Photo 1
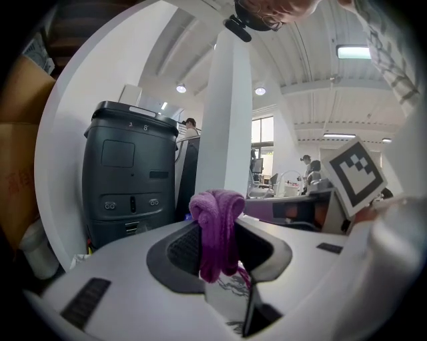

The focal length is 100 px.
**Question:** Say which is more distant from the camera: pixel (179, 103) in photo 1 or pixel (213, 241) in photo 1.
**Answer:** pixel (179, 103) in photo 1

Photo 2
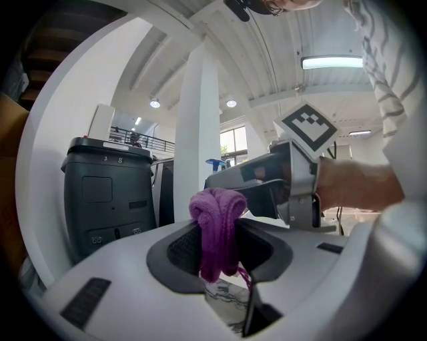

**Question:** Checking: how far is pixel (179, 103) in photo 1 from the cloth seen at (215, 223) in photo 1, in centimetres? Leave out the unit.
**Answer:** 613.0

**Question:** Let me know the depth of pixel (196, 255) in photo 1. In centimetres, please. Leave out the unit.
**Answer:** 8.4

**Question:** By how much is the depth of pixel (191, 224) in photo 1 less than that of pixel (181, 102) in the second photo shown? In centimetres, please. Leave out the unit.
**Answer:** 55.2

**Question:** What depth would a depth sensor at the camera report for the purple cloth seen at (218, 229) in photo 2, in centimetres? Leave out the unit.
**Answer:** 7.8

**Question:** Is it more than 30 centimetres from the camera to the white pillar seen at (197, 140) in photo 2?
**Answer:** yes

